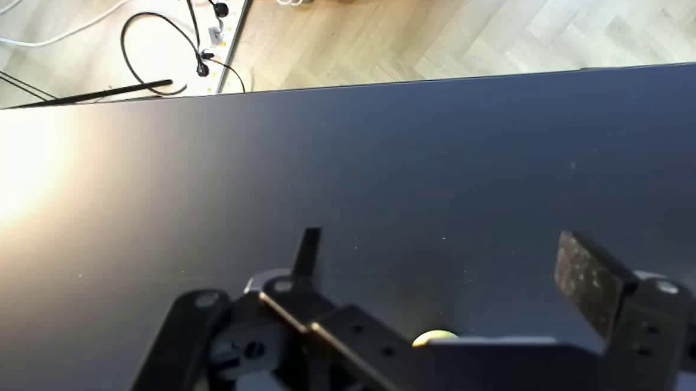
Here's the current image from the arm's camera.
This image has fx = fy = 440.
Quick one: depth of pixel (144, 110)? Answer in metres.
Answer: Pixel (144, 110) sits 0.533 metres from the camera.
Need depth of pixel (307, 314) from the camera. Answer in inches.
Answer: Looking through the camera, pixel (307, 314) is about 3.9 inches away.
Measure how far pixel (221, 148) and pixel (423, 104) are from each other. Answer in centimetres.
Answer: The direct distance between pixel (221, 148) and pixel (423, 104) works out to 25.5 centimetres.
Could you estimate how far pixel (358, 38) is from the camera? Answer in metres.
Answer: Looking through the camera, pixel (358, 38) is about 1.402 metres away.
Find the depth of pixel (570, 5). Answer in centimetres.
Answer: Pixel (570, 5) has a depth from the camera of 133.3 centimetres.
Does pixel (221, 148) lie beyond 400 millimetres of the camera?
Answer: yes
